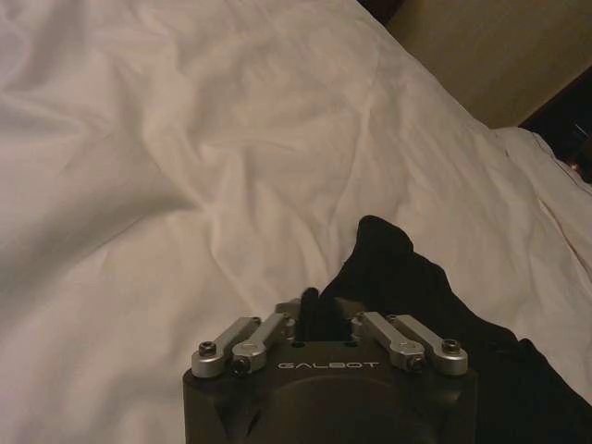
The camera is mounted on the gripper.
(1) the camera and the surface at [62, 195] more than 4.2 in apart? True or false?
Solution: true
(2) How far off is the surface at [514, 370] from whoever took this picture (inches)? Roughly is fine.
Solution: about 15 in
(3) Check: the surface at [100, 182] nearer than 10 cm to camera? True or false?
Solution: false
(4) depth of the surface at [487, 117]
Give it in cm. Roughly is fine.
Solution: about 321 cm
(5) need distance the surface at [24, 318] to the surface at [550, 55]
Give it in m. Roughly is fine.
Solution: about 3.70 m
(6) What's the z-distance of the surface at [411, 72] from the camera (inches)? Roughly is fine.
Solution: about 41 in
